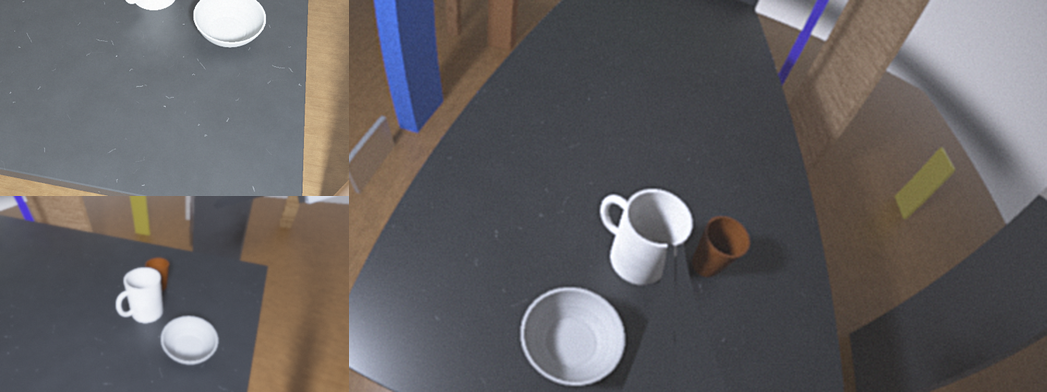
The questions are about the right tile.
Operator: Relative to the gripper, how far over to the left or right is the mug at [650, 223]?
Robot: 3.5 centimetres to the left
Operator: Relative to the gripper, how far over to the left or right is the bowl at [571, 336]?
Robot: 12.8 centimetres to the left
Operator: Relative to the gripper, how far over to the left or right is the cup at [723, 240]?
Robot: 7.4 centimetres to the right
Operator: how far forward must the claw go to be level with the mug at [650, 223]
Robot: approximately 30.5 centimetres
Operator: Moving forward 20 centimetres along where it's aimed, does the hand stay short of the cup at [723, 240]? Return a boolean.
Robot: true
